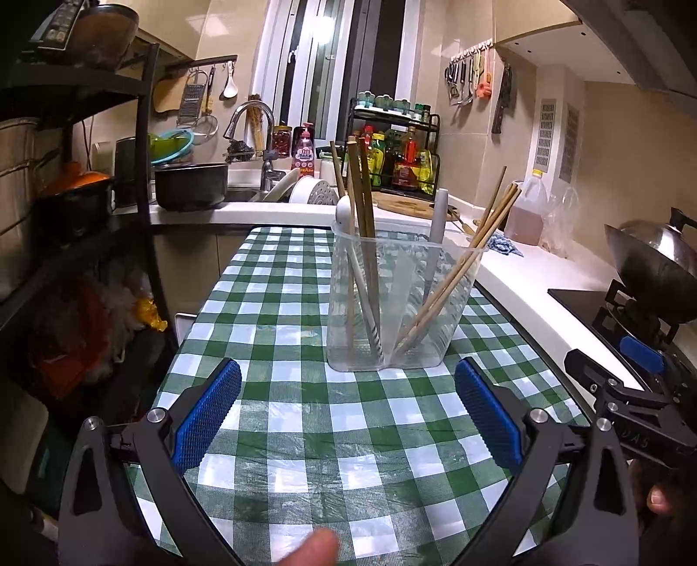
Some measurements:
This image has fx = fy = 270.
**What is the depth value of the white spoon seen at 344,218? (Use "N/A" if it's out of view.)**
Approximately 220 millimeters

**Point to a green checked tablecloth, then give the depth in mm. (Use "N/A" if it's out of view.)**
296,418, 219 millimeters

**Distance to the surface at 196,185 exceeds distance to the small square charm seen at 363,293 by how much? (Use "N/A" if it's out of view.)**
N/A

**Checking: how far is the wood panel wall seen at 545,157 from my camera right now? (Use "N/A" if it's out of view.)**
N/A

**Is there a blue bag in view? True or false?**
False

